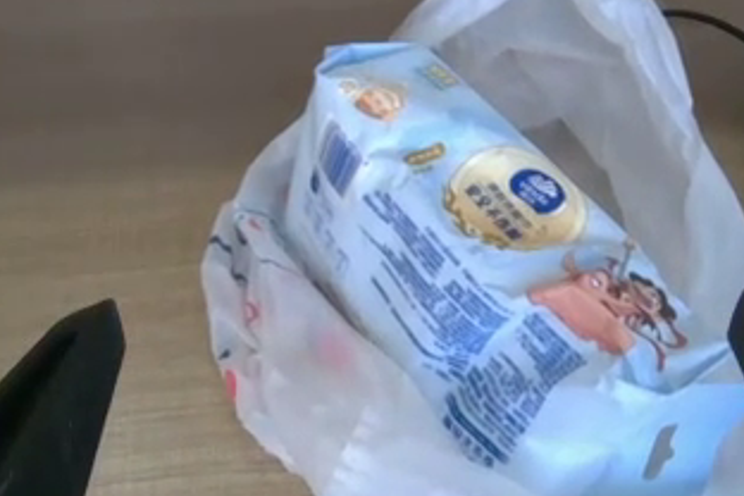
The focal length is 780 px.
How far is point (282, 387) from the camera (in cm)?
32.1
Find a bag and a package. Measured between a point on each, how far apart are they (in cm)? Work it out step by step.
Bag: at (544, 27), depth ≈ 42.0 cm
Package: at (480, 375), depth ≈ 29.2 cm
Gap in the image plane ≈ 19.6 cm
Depth gap = 42.0 − 29.2 = 12.8 cm
Total distance = √(gap in the image plane² + depth gap²) = √(19.6² + 12.8²) = 23.4 cm
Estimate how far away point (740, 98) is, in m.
0.49
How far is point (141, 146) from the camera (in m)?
0.45
